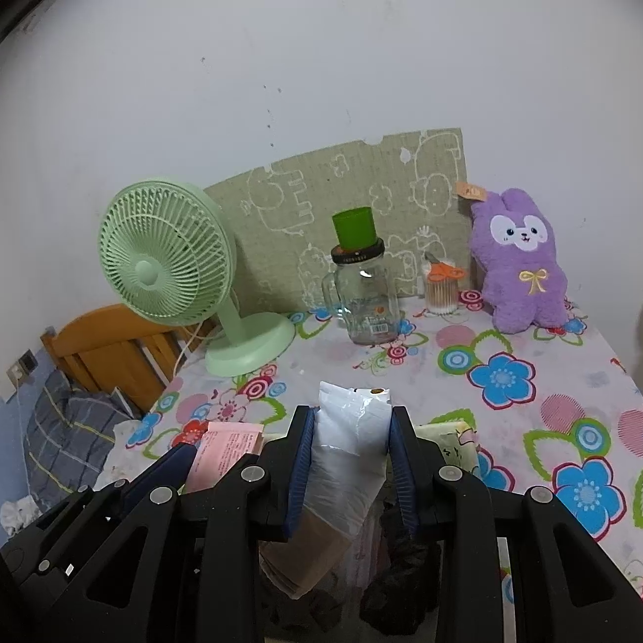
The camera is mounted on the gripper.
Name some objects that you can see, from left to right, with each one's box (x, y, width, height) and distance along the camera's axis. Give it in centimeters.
1. wooden headboard: [41, 304, 155, 109]; 72.3 cm
2. green fan: [98, 179, 197, 197]; 29.9 cm
3. pink paper package: [184, 422, 79, 71]; 14.0 cm
4. glass mason jar: [322, 237, 78, 108]; 39.4 cm
5. cotton swab container: [422, 258, 37, 57]; 44.9 cm
6. purple plush toy: [470, 188, 98, 145]; 35.4 cm

